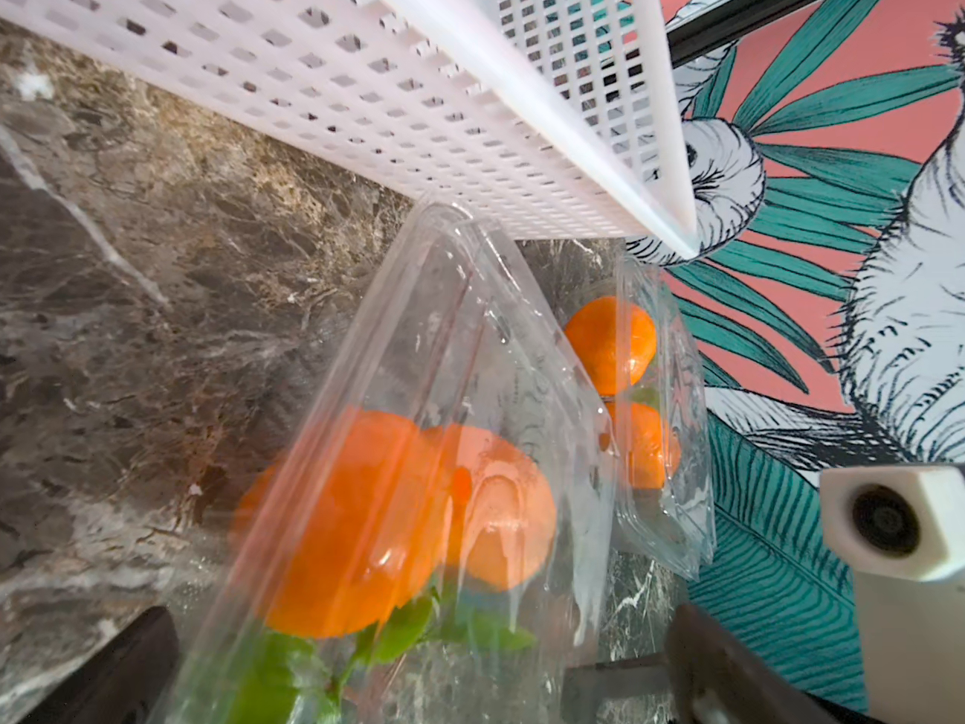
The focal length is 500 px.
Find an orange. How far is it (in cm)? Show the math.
Pixel: (591, 328)
Opposite edges: (593, 301), (638, 380)
Apparent size = sqrt((638 - 593)^2 + (380 - 301)^2) = 91 px
Real size ≈ 5.7 cm
Depth = focal length * real size / apparent size = 500 * 5.7 / 91 = 31.3 cm
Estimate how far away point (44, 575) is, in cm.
11.6
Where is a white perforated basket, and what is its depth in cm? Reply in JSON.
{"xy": [314, 30], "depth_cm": 11.2}
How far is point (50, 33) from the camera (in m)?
0.125
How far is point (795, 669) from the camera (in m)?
0.528
